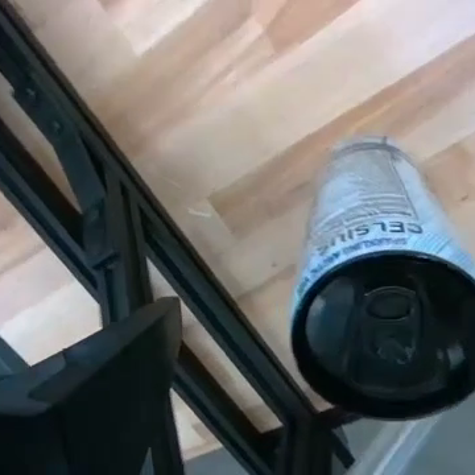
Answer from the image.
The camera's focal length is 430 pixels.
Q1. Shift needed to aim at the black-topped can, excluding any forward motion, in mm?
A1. right by 17 millimeters, then up by 8 millimeters

